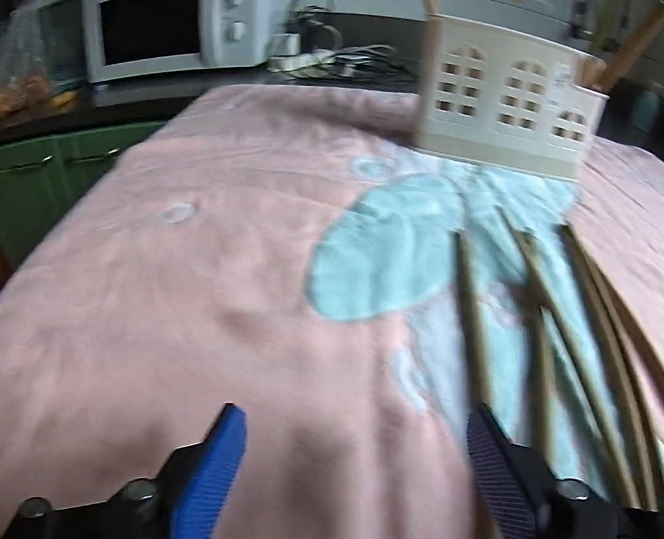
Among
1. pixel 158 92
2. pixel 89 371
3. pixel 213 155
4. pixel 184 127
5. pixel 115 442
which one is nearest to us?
pixel 115 442

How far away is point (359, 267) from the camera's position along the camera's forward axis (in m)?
0.234

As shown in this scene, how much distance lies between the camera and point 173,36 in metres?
0.696

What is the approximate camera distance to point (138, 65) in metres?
0.737

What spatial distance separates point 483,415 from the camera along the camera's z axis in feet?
0.319

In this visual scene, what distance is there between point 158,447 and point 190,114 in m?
0.442

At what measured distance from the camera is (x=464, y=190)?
322 millimetres

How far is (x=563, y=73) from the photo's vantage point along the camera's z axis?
0.298m

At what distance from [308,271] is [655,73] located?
1292 millimetres

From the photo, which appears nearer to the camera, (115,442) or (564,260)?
(115,442)

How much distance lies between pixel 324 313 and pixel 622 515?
16.5 cm

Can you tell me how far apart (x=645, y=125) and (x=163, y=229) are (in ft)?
3.958

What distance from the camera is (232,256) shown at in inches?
9.35

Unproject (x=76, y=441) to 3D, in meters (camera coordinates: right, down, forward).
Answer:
(-0.115, 0.072, 0.137)

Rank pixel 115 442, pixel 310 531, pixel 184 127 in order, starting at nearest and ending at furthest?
1. pixel 310 531
2. pixel 115 442
3. pixel 184 127

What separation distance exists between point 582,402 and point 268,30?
2.826ft

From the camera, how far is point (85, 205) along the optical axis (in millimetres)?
290

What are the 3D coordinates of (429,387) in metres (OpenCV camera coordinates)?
(0.045, 0.054, 0.172)

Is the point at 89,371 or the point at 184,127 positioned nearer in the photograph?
the point at 89,371

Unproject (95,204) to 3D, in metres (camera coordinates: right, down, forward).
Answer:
(-0.199, -0.059, 0.289)

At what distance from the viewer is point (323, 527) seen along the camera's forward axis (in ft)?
0.397

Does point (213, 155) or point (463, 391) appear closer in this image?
point (463, 391)

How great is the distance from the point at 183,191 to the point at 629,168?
1.893 feet
